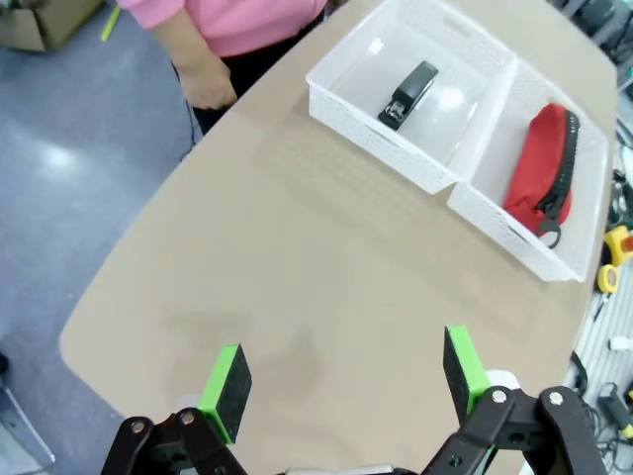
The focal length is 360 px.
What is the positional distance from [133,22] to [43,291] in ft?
4.72

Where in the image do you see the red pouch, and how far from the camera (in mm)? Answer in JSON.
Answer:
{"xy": [539, 168], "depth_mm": 410}

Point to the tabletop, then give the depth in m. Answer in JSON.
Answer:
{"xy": [298, 256], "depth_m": 0.405}

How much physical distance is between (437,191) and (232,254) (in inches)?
10.25

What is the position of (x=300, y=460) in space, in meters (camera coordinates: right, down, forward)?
(-0.019, 0.241, 0.348)

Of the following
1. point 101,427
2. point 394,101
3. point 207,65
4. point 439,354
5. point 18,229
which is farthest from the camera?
point 18,229

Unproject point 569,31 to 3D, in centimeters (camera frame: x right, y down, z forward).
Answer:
(64.9, -54.5, 63.8)

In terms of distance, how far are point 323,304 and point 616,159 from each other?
92.2cm

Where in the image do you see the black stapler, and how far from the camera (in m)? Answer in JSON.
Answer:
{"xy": [406, 96], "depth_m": 0.419}

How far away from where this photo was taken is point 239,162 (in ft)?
1.38

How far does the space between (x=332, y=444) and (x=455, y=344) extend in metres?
0.30

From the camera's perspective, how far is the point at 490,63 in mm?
491

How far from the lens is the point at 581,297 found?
45.2cm

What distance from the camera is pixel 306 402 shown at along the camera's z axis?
0.37 meters

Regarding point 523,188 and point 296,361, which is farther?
point 523,188

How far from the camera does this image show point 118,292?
36.4 cm

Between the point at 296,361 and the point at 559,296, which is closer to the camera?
the point at 296,361

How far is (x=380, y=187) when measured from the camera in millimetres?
441

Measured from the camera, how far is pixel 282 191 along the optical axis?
0.42m

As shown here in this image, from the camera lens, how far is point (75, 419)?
1031 millimetres
